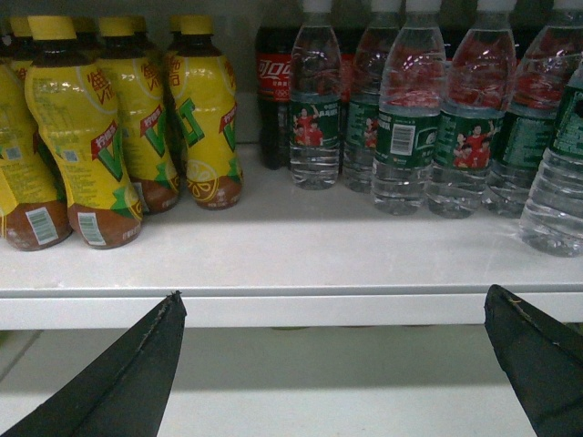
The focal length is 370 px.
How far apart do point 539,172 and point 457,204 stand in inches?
3.40

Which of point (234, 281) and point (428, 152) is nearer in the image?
point (234, 281)

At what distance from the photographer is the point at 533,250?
365 mm

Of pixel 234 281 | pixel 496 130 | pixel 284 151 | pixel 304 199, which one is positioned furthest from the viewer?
pixel 284 151

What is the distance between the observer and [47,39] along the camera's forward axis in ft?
0.93

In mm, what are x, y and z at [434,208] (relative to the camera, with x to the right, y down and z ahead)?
(156, -22, 426)

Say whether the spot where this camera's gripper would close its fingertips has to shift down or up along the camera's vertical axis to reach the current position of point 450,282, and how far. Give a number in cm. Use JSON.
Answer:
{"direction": "down", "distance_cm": 2.6}

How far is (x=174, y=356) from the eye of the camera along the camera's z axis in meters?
0.09

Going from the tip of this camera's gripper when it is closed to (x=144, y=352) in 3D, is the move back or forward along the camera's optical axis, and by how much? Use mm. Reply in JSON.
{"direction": "back", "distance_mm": 24}

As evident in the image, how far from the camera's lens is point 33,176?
33.7 centimetres

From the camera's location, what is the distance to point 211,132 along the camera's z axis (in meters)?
0.39

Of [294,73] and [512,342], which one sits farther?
[294,73]

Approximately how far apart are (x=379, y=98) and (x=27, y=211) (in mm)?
363

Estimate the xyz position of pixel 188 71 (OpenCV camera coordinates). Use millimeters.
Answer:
(-109, -152, 354)

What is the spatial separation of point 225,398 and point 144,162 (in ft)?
1.08

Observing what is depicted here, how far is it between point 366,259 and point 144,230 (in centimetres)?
23.9

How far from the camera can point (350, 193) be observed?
47.9cm

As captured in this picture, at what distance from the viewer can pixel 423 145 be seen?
0.38 meters

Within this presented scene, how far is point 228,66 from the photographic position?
373 millimetres

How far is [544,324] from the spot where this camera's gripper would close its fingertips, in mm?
50

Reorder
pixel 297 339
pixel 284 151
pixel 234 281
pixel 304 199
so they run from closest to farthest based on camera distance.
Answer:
pixel 234 281, pixel 304 199, pixel 284 151, pixel 297 339

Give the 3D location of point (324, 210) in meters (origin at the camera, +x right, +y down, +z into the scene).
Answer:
(0.029, -0.020, 0.438)

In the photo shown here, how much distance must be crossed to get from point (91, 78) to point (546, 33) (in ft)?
1.34

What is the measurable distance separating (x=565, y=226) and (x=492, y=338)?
307mm

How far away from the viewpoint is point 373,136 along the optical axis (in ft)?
1.41

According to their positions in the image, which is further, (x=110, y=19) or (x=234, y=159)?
(x=234, y=159)

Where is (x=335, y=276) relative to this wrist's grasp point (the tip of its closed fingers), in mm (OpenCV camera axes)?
(24, 22, 234)
